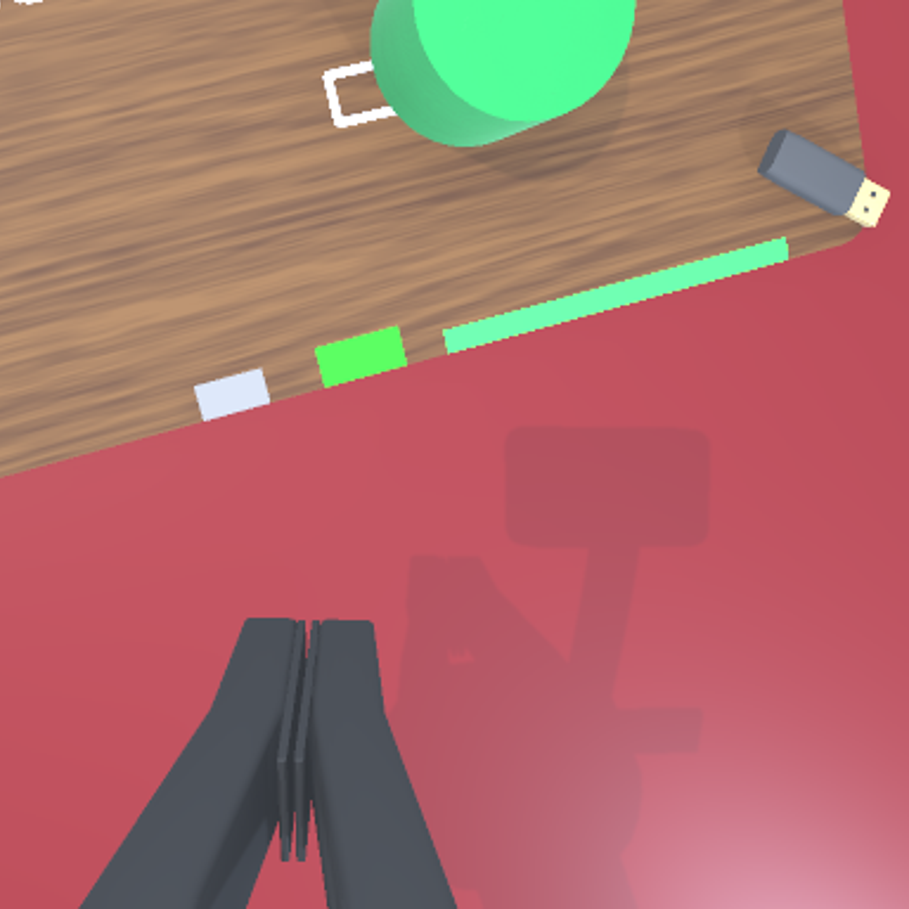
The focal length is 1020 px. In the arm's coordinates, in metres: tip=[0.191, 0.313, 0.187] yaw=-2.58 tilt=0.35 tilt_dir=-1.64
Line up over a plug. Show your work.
Plug: pixel (822, 178)
Spot straight below the gripper: (242, 476)
Offset right in the picture ≈ 0.184 m
Offset up in the picture ≈ 0.095 m
Picture right, in the arm's axes = (cos(yaw), sin(yaw)) = (cos(-2.58), sin(-2.58)) = (-0.846, -0.533)
Picture up, in the arm's axes = (-sin(yaw), cos(yaw)) = (0.533, -0.846)
Move = offset right × picture right + offset up × picture up = 0.184 × (-0.846, -0.533) + 0.095 × (0.533, -0.846) = (-0.105, -0.178) m
Target = tip + move = (0.191, 0.313) + (-0.105, -0.178) = (0.086, 0.135) m
Distance to move = √((-0.105)² + (-0.178)²) = 0.207 m
Lined up before moving (within 0.02 m)? 0.207 ≥ 0.02, so no
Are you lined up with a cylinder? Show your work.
Cylinder: pixel (493, 62)
Spot straight below the gripper: (242, 476)
Offset right in the picture ≈ 0.059 m
Offset up in the picture ≈ 0.114 m
Picture right, in the arm's axes = (cos(yaw), sin(yaw)) = (cos(-2.58), sin(-2.58)) = (-0.846, -0.533)
Picture up, in the arm's axes = (-sin(yaw), cos(yaw)) = (0.533, -0.846)
Move = offset right × picture right + offset up × picture up = 0.059 × (-0.846, -0.533) + 0.114 × (0.533, -0.846) = (0.011, -0.128) m
Target = tip + move = (0.191, 0.313) + (0.011, -0.128) = (0.202, 0.185) m
Distance to move = √(0.011² + (-0.128)²) = 0.128 m
Lined up (within 0.02 m)? 0.128 ≥ 0.02, so no
